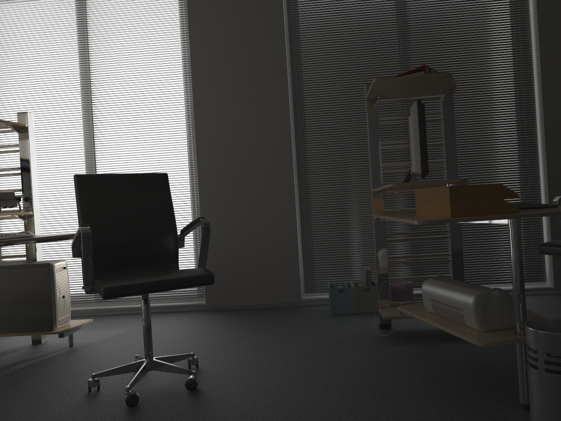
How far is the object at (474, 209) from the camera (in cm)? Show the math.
Edges: (416, 212), (517, 207)
True size: about 39.7 cm
Apparent size = sqrt((517 - 416)^2 + (212 - 207)^2) = 101 px
Focal length: about 490 px
Distance = focal length * true size / apparent size = 490 * 39.7 / 101 = 192.6 cm
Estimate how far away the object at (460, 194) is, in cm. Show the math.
Edges: (415, 197), (515, 192)
True size: about 39.2 cm
Apparent size = sqrt((515 - 415)^2 + (197 - 192)^2) = 100 px
Distance = focal length * true size / apparent size = 490 * 39.2 / 100 = 192.1 cm
